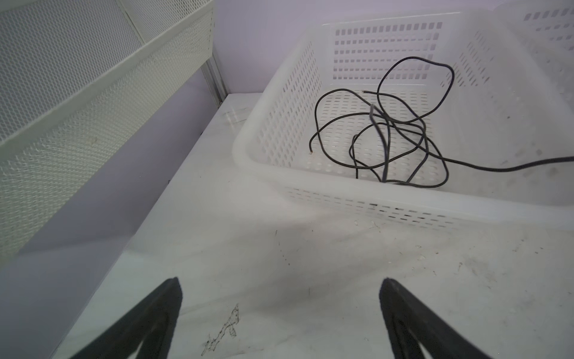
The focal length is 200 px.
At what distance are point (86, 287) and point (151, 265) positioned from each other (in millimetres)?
101

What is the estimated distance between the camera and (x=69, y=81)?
21.7 cm

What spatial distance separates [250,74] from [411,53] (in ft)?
1.08

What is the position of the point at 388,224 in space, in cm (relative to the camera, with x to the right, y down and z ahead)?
(12.2, 5.2, 23.2)

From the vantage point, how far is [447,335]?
63 mm

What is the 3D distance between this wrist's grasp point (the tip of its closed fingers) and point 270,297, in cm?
13.2

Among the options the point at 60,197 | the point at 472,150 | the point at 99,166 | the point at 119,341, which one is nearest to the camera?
the point at 119,341

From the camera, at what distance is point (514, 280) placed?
7.17 inches

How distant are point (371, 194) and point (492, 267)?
15.9 cm

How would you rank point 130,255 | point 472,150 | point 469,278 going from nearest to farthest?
point 469,278
point 472,150
point 130,255

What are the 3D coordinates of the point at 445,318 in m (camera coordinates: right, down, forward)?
(0.141, 0.114, 0.174)

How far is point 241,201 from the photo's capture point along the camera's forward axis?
0.29 meters

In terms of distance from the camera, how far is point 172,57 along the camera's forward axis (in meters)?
0.20

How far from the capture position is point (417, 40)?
33.5 centimetres

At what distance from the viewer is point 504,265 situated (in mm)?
190

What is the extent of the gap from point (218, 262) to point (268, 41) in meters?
0.41

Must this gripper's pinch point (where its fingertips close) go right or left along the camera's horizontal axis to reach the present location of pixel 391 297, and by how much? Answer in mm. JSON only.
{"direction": "right", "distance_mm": 48}

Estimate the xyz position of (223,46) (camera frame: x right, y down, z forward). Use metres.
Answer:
(-0.131, -0.273, 0.454)

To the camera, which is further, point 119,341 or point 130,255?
point 130,255

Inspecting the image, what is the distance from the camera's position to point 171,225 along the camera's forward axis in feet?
0.94

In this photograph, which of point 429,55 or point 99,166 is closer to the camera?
point 99,166

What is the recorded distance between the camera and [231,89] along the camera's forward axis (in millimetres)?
527

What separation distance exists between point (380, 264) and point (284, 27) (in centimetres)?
41.5

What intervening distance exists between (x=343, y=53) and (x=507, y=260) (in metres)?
0.36

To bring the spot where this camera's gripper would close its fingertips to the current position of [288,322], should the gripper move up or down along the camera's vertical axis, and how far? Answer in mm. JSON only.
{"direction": "down", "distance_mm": 79}

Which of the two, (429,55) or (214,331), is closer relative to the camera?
(214,331)

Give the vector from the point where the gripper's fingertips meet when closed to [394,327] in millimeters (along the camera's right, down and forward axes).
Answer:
(48, 9, -9)
